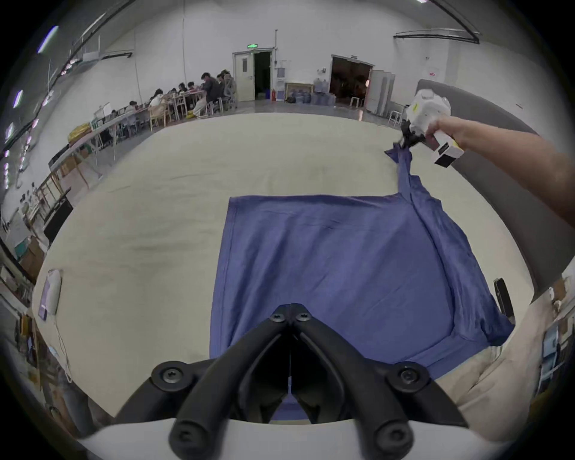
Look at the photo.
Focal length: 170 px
Estimate depth: the point at (239, 183). Give it in inches. No need to be exact. Tell me briefly.
Roughly 15 inches from the viewpoint.

How far off is the point at (192, 216) from the point at (293, 227)? Give it in inches. No need to be exact. Tell me briefly.
Estimated: 8 inches.

ok so the point at (249, 318) and the point at (334, 102), which one is further away from the camera in this shot
Tell me briefly.
It's the point at (334, 102).

Any idea how far the point at (239, 183) is from the point at (249, 318)? Give it in inches. No need to be exact. Tell me briefly.
12 inches or so.

